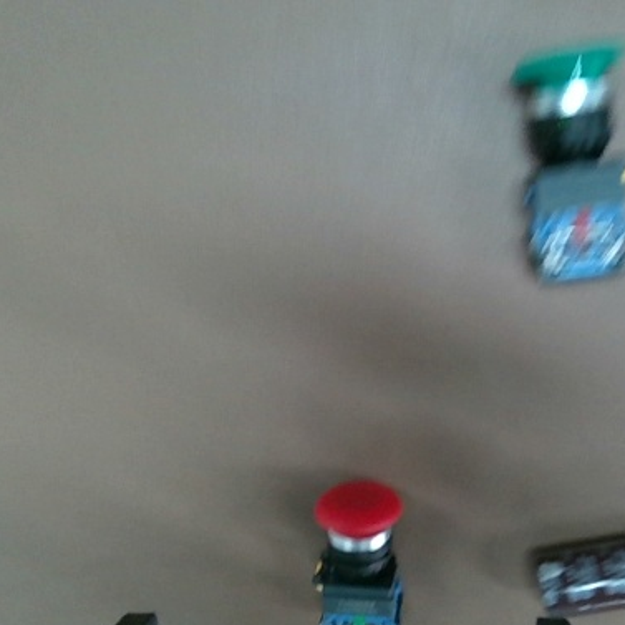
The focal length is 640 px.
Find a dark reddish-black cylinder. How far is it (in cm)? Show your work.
Pixel: (610, 569)
Opposite edges: (605, 536), (616, 605)
Size in the image = √((616 − 605)² + (605 − 536)²) = 70 px
True size ≈ 3.1 cm
Distance from the camera = focal length × true size ÷ size in the image = 640 × 3.1 ÷ 70 = 28.3 cm
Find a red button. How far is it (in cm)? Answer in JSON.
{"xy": [360, 569], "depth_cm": 28.1}
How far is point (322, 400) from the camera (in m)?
0.291
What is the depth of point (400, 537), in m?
0.309
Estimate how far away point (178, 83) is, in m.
0.255
